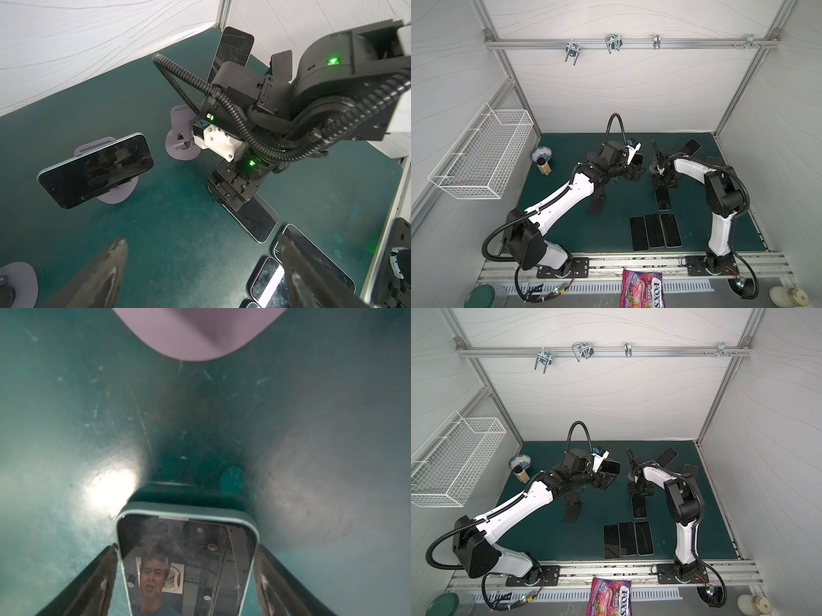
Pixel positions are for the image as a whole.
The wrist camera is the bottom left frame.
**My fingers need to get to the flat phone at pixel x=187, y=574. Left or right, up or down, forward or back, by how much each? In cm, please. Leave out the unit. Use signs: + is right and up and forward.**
(+0.2, -1.2, -0.3)

